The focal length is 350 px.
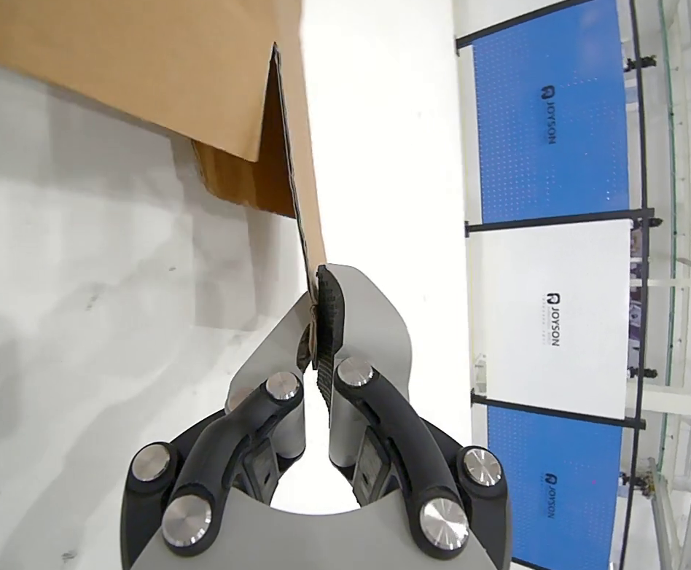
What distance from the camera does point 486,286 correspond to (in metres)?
2.79

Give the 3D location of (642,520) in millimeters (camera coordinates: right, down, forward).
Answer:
(3749, 2986, 4270)

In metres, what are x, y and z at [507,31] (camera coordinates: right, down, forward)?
(1.131, -1.787, 2.453)

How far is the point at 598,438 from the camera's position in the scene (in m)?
2.49

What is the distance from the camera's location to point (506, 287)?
2.70 metres

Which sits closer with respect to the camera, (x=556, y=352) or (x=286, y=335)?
(x=286, y=335)

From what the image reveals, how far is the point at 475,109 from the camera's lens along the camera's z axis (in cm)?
265.7

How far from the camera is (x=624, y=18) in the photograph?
6.770 ft

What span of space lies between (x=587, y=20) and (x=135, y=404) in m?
3.13

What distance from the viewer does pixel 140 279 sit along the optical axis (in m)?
0.13

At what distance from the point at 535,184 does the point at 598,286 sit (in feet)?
2.68

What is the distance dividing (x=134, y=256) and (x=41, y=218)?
0.03 m

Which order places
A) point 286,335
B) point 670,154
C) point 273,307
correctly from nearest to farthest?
point 286,335 < point 273,307 < point 670,154

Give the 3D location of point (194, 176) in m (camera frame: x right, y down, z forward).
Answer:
(-0.066, -0.044, 0.145)

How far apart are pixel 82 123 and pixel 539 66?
9.879 ft

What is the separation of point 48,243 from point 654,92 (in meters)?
5.62

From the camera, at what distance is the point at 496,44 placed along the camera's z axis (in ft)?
8.23

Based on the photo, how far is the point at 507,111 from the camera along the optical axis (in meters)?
2.52

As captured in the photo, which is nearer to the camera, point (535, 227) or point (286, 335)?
point (286, 335)

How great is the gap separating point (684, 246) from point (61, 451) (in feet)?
18.31

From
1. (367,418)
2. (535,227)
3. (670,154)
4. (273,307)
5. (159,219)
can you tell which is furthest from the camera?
(670,154)

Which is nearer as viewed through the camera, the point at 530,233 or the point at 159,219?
the point at 159,219

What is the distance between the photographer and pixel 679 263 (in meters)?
4.09
